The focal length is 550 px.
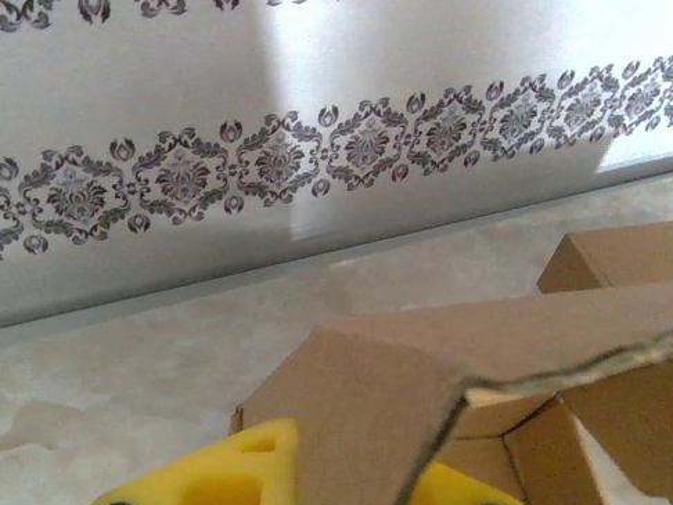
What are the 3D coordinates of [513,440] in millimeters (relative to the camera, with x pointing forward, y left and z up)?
(271, -86, -92)

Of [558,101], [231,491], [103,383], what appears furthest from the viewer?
[558,101]

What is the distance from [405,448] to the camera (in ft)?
0.198

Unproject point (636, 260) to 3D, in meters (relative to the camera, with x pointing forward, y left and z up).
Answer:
(0.340, -0.181, -0.005)

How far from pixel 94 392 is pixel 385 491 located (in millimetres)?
278

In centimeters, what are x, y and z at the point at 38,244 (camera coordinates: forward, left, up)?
(30.5, 17.4, 0.5)

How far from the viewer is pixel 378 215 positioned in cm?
40.7

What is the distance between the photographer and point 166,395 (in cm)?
29.9

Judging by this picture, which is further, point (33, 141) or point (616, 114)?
point (616, 114)

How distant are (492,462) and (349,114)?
0.207 metres

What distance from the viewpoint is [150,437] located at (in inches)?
11.12

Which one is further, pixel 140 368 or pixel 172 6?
pixel 140 368

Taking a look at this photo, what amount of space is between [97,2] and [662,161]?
49.2cm

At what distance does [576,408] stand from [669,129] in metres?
0.345

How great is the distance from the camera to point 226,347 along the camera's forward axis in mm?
323

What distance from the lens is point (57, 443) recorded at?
0.898ft

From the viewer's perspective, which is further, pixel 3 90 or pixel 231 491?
pixel 3 90

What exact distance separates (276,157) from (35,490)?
220 millimetres

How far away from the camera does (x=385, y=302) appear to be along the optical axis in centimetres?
36.1

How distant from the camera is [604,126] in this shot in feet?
1.447

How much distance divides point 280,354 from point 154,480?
0.258 meters

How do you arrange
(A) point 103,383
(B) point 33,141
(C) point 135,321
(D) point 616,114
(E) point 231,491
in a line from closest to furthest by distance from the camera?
(E) point 231,491 < (B) point 33,141 < (A) point 103,383 < (C) point 135,321 < (D) point 616,114

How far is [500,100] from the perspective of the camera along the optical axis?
0.373 meters
